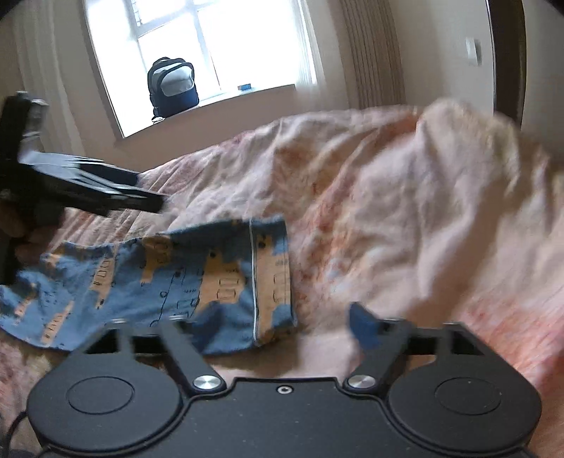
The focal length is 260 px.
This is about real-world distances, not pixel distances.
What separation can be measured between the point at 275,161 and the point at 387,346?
0.354 meters

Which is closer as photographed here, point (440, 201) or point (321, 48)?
point (440, 201)

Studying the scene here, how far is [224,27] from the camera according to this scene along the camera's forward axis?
5.188 ft

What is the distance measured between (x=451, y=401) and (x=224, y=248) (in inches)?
9.72

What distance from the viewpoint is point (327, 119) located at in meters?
0.442

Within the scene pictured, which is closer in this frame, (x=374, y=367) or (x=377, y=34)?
(x=374, y=367)

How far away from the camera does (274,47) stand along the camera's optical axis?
5.588 ft

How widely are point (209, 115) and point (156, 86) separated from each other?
46.1 centimetres

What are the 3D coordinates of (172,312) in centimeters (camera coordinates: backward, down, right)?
(-22.2, 6.2, -10.3)

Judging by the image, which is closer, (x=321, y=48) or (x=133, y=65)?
(x=321, y=48)

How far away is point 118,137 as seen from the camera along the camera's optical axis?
149.1 cm

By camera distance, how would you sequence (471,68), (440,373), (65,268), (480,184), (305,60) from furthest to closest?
(305,60) → (471,68) → (65,268) → (480,184) → (440,373)

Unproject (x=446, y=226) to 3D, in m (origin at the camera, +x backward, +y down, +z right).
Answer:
(-0.206, -0.017, 0.145)

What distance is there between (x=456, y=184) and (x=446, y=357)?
9.39 inches

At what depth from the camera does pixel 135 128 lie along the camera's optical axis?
1.606m

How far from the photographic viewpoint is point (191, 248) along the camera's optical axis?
27.4cm

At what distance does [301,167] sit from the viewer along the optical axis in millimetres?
382

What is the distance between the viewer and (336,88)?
1.275m

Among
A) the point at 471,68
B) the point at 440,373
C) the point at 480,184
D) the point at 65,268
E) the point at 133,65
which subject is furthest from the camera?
the point at 133,65

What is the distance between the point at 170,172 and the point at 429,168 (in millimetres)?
440

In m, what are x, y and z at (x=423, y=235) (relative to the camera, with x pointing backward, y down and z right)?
(-0.211, -0.008, 0.122)

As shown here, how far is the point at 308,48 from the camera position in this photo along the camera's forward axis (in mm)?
1159

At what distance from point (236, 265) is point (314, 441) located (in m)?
0.219
